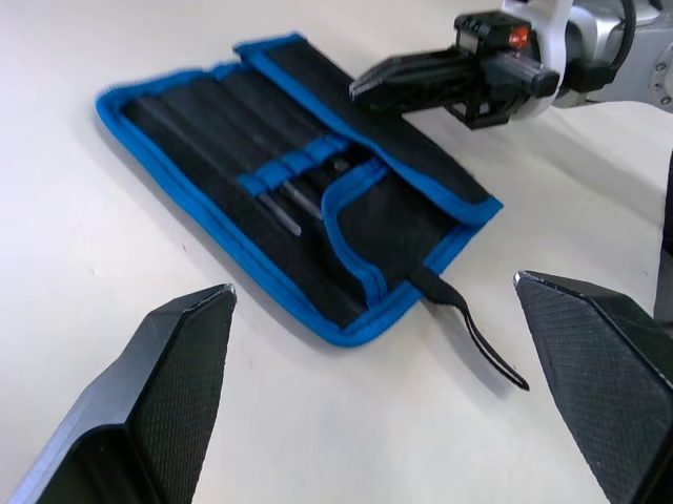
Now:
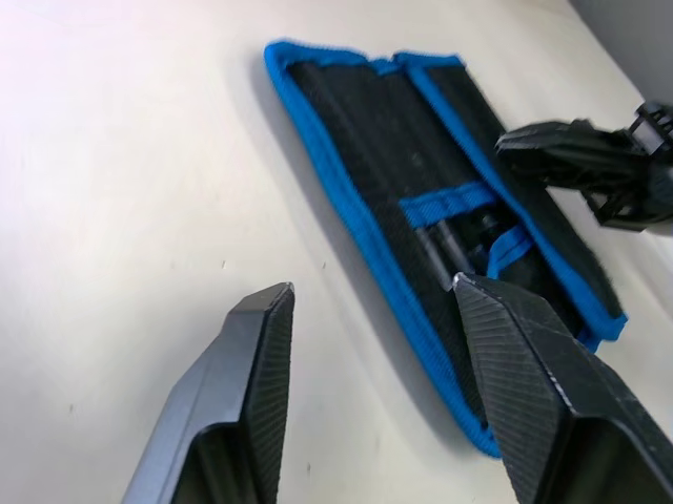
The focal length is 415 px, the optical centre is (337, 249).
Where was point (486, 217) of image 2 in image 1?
[337, 163]
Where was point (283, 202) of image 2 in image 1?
[140, 209]
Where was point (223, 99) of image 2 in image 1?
[73, 148]
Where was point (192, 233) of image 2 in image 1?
[65, 256]
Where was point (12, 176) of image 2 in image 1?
out of view
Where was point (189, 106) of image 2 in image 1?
[45, 164]
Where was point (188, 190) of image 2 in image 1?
[55, 226]
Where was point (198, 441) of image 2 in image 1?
on the gripper
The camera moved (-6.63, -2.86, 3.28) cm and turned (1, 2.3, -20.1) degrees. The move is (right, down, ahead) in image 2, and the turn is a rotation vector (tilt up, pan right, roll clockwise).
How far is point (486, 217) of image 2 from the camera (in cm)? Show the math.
Match in image 1: (337, 163)
Lens distortion: small
With the camera's turn undone = (337, 163) rotated by (-1, -2.3, 20.1) degrees = (349, 173)
Parallax in x = 349 − 486 = -137 px
Pixels from centre = 349 − 337 = 12 px
Depth = (focal length × move right − pixels from centre × move ahead) / parallax = (415 × (-6.63) − 12 × 3.28) / (-137) = (-2751.45 − 39.36) / (-137) = -2790.81 / (-137) = 20.4 cm
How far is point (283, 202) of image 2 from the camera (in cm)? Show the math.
Match in image 1: (140, 209)
Lens distortion: small
With the camera's turn undone = (140, 209) rotated by (-1, -2.3, 20.1) degrees = (145, 146)
Parallax in x = 145 − 283 = -138 px
Pixels from centre = 145 − 337 = -192 px
Depth = (focal length × move right − pixels from centre × move ahead) / parallax = (415 × (-6.63) − (-192) × 3.28) / (-138) = (-2751.45 − (-629.76)) / (-138) = -2121.69 / (-138) = 15.4 cm
